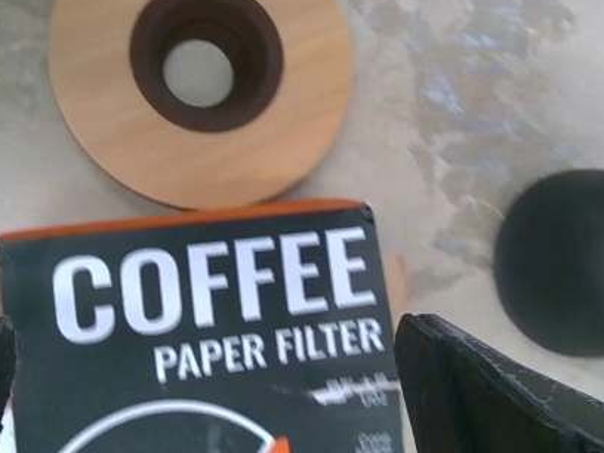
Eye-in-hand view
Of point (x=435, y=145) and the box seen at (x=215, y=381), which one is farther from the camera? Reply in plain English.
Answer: The farther one is point (x=435, y=145).
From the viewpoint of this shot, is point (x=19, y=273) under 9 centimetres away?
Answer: no
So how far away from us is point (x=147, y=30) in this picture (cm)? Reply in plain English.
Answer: Roughly 23.6 centimetres.
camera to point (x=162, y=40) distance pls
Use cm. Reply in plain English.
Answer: Looks like 24.9 centimetres.
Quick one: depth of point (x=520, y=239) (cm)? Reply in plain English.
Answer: It's roughly 29.6 centimetres from the lens.
